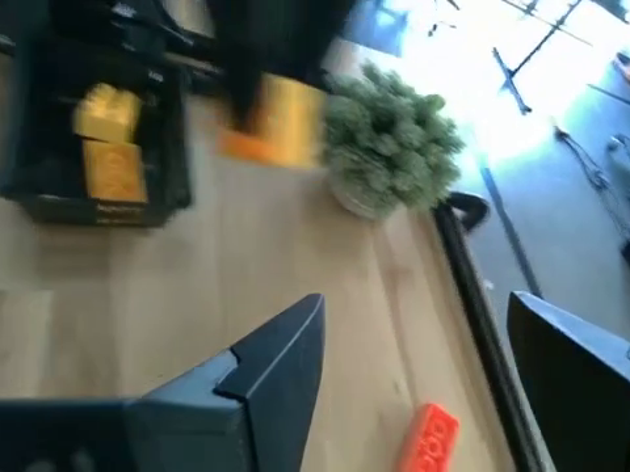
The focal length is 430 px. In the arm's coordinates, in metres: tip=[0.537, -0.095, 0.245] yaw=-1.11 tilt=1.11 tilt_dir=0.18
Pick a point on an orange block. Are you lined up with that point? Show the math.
Orange block: pixel (428, 439)
Spot straight below the gripper: (215, 468)
Gap right in the image ≈ 0.157 m
Gap up in the image ≈ 0.031 m
Image right, in the arm's axes = (cos(yaw), sin(yaw)) = (cos(-1.11), sin(-1.11)) = (0.445, -0.896)
Image up, in the arm's axes = (-sin(yaw), cos(yaw)) = (0.896, 0.445)
Move = gap right × image right + gap up × image up = 0.157 × (0.445, -0.896) + 0.031 × (0.896, 0.445) = (0.098, -0.127) m
Goal = tip + move = (0.537, -0.095) + (0.098, -0.127) = (0.635, -0.222) m
Distance to move = √(0.098² + (-0.127)²) = 0.160 m
Lined up (within 0.02 m)? 0.160 ≥ 0.02, so no
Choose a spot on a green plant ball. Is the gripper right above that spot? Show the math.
Green plant ball: pixel (393, 129)
Spot straight below the gripper: (215, 468)
Gap right in the image ≈ 0.064 m
Gap up in the image ≈ 0.248 m
Image right, in the arm's axes = (cos(yaw), sin(yaw)) = (cos(-1.11), sin(-1.11)) = (0.445, -0.896)
Image up, in the arm's axes = (-sin(yaw), cos(yaw)) = (0.896, 0.445)
Move = gap right × image right + gap up × image up = 0.064 × (0.445, -0.896) + 0.248 × (0.896, 0.445) = (0.251, 0.053) m
Goal = tip + move = (0.537, -0.095) + (0.251, 0.053) = (0.788, -0.042) m
Distance to move = √(0.251² + 0.053²) = 0.257 m
Lined up (within 0.02 m)? 0.257 ≥ 0.02, so no
